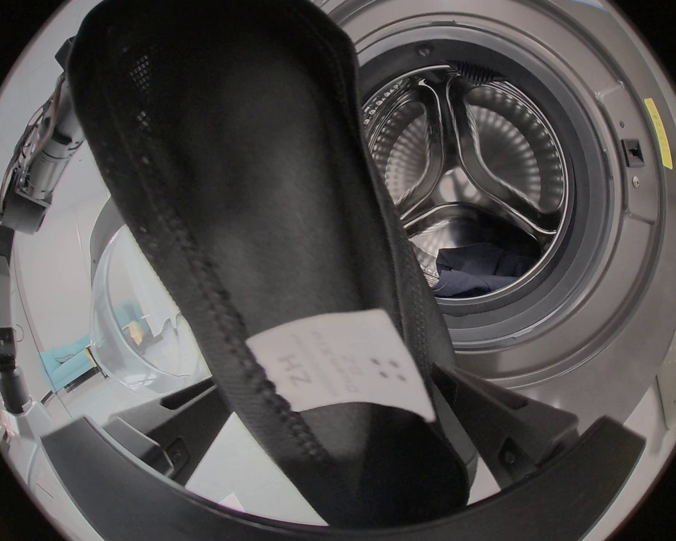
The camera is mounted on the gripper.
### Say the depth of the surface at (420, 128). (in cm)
I'd say 34.6 cm.

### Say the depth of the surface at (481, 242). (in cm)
I'd say 35.2 cm.

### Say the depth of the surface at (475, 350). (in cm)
I'd say 16.5 cm.

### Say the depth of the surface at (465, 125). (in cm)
I'd say 27.6 cm.

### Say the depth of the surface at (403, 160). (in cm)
I'd say 40.4 cm.

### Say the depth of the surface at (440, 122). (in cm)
I'd say 30.6 cm.

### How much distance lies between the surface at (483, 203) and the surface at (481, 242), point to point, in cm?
The distance is about 8.5 cm.

